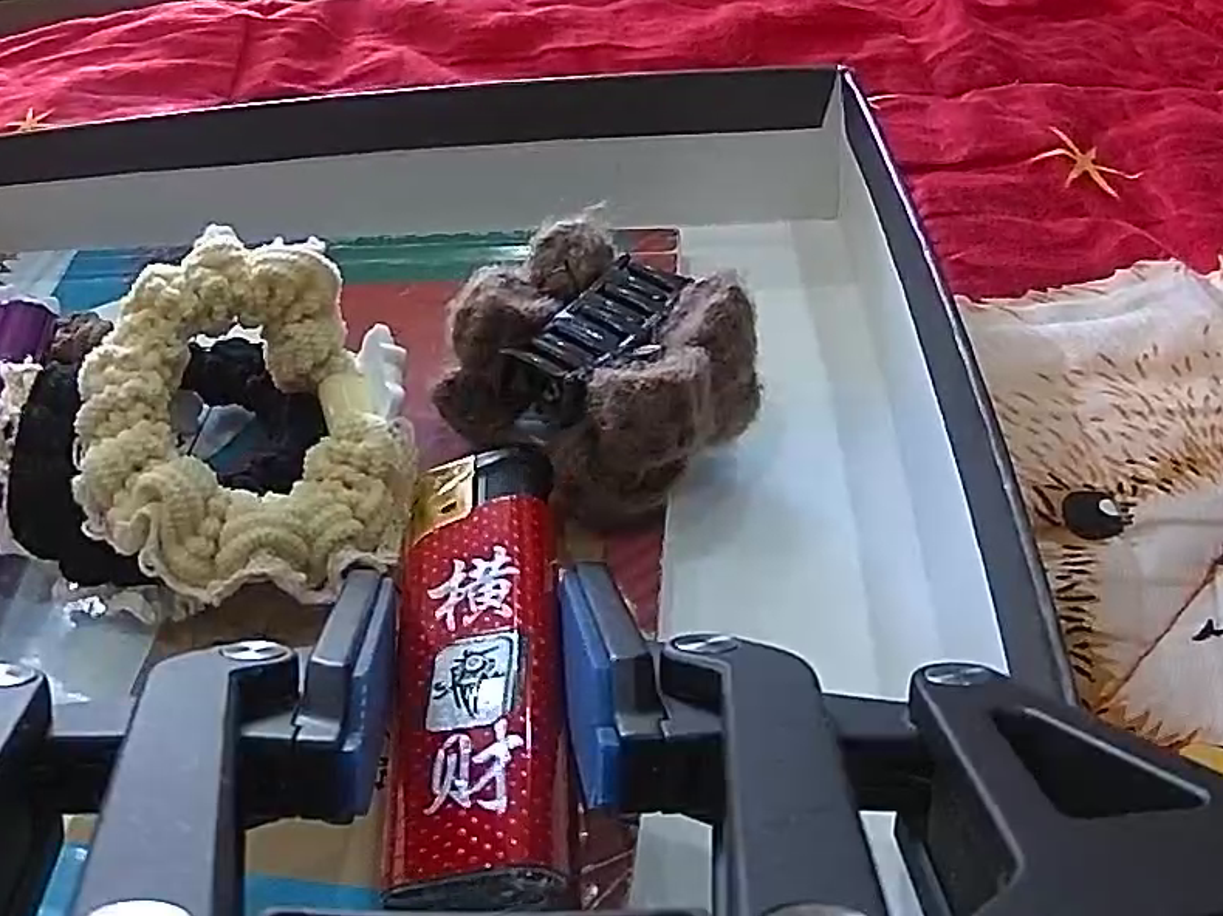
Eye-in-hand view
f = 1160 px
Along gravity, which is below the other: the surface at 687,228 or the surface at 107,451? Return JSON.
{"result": "surface at 687,228"}
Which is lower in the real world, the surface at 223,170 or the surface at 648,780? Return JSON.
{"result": "surface at 223,170"}
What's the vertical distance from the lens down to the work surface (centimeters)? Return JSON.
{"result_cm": 14.5}
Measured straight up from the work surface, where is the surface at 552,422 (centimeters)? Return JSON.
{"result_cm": 2.2}
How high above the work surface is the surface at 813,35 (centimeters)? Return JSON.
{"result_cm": 0.0}
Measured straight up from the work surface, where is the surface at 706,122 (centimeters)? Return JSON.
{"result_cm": 2.4}
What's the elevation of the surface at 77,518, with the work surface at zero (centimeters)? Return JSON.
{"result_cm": 2.2}
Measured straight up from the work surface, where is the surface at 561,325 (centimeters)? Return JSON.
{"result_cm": 3.0}
